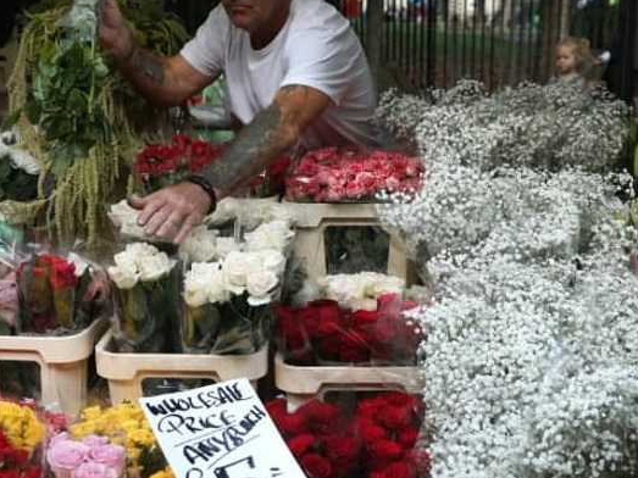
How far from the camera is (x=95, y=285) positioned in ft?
7.15

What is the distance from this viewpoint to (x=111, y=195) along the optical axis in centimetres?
273

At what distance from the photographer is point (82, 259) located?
2.33 metres

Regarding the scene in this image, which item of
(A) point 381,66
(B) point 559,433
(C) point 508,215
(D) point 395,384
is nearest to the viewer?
(B) point 559,433

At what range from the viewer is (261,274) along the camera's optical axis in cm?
196

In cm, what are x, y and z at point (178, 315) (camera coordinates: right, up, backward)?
(-28, -15, -204)

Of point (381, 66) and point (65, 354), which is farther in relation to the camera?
point (381, 66)

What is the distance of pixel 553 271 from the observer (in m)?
2.08

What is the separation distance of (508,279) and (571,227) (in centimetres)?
27

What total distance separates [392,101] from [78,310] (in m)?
1.40

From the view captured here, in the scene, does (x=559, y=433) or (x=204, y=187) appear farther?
(x=204, y=187)

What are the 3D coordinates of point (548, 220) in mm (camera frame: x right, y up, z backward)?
(483, 38, -2244)

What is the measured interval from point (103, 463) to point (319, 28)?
1564 mm

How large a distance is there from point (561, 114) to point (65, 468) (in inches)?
68.0

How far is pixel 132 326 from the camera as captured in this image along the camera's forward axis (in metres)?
2.04

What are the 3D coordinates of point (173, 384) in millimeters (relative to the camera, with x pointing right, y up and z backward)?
(-284, -285, -2025)

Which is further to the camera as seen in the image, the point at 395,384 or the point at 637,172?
the point at 637,172

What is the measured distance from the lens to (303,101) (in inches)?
105

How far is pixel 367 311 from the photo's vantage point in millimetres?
2146

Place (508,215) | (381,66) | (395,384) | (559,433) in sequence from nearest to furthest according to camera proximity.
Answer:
(559,433), (395,384), (508,215), (381,66)

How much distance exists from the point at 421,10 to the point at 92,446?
33.0ft

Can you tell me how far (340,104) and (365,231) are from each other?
2.22 feet

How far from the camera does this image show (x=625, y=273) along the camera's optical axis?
208 cm
